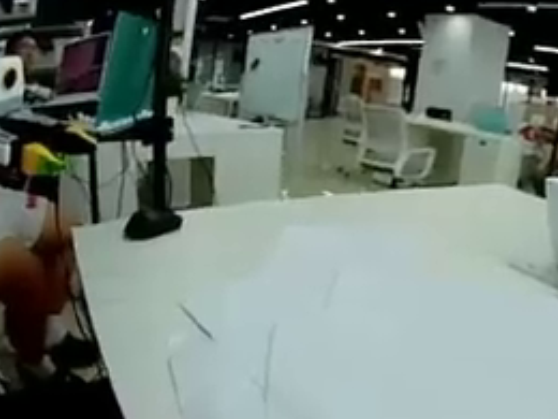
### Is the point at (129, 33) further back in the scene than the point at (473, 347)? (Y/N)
Y

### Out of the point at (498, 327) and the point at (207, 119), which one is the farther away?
point at (207, 119)

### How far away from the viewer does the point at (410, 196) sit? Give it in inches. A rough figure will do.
40

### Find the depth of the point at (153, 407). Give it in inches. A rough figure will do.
13

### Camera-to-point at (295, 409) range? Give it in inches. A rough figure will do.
13

